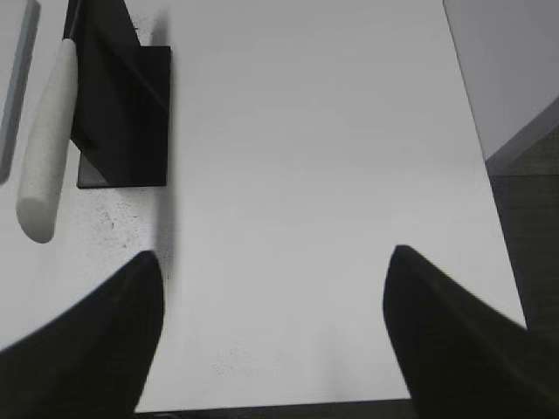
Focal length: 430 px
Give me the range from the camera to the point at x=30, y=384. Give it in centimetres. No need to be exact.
7 centimetres.
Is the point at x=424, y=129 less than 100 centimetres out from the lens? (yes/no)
Yes.
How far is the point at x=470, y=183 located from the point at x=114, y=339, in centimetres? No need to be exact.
39 centimetres.
